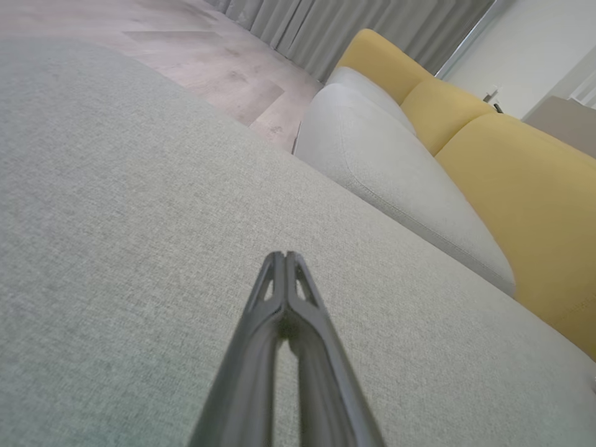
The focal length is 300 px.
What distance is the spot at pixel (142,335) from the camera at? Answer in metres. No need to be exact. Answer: 0.13 metres
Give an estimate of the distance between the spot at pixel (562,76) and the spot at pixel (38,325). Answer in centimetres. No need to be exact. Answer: 221 centimetres
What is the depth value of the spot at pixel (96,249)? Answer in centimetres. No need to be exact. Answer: 15 centimetres
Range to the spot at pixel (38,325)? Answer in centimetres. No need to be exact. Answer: 11 centimetres
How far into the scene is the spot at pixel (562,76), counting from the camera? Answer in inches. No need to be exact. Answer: 62 inches
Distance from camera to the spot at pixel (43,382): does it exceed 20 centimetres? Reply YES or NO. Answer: NO
